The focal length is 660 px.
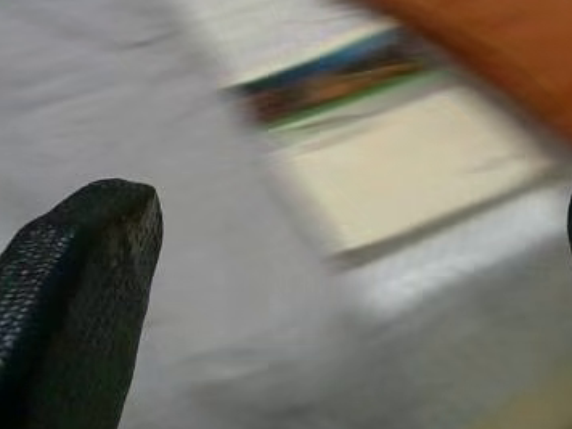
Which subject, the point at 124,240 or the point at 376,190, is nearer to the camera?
the point at 124,240

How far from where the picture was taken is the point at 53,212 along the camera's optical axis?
8.6cm

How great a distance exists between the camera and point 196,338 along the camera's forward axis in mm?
449

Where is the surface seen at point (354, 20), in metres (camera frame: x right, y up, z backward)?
(0.081, 0.232, -0.759)

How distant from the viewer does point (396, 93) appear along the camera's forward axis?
62.5cm

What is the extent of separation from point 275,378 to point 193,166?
0.210 m

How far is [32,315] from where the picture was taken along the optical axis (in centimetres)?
6.6

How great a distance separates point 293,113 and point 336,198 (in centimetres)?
12.6

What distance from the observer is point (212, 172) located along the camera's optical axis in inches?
22.37

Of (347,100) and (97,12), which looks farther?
(97,12)

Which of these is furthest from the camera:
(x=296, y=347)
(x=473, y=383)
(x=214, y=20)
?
(x=214, y=20)

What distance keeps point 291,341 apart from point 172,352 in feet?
0.257

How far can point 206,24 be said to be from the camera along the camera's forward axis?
78.5 centimetres

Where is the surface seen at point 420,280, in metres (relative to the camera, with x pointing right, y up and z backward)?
(0.098, -0.047, -0.479)

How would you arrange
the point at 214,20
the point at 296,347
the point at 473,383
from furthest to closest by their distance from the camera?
the point at 214,20, the point at 473,383, the point at 296,347

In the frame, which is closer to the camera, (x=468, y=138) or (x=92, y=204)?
(x=92, y=204)

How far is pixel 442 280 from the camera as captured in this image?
0.481 meters

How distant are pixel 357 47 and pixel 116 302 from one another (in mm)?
654

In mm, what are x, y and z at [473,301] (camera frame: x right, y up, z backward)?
(142, -65, -498)

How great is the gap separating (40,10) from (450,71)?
20.46 inches

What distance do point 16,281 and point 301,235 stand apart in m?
0.438

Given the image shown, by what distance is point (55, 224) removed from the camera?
0.265ft

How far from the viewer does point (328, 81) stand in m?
0.656
